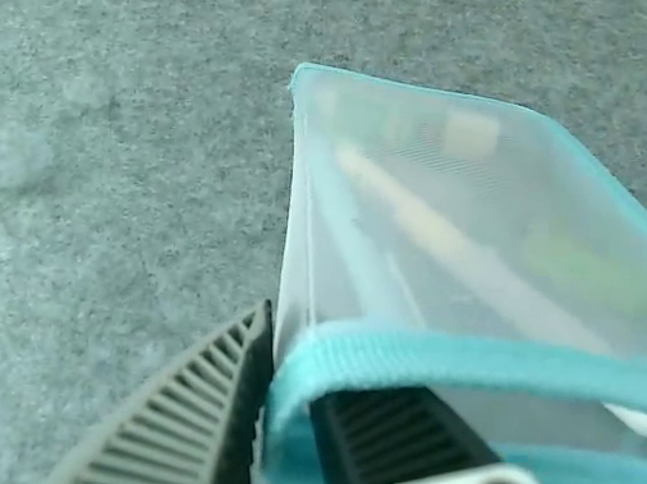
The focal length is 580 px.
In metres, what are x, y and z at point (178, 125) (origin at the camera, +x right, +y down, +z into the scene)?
(-0.068, -0.055, 0.273)

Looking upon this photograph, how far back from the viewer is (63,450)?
0.680 ft

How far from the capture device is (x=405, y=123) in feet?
0.85

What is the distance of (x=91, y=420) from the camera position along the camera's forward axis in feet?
0.69

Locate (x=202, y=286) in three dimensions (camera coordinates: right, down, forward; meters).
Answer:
(-0.049, 0.018, 0.237)

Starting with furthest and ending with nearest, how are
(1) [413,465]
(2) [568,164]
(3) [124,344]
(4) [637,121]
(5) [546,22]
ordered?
(5) [546,22], (4) [637,121], (2) [568,164], (3) [124,344], (1) [413,465]

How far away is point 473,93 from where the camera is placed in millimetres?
292

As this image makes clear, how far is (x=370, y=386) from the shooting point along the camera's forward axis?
9.8cm

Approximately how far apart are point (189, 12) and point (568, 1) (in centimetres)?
21.2

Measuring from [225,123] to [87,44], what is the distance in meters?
0.09

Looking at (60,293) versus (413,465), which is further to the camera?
(60,293)

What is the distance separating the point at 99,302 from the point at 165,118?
9.4 centimetres

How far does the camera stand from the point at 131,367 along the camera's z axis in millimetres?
221

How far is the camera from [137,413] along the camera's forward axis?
94mm

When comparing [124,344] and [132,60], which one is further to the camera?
[132,60]

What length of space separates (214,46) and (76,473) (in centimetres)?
25.4

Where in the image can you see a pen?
(446,239)

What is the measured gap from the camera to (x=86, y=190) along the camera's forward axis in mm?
255
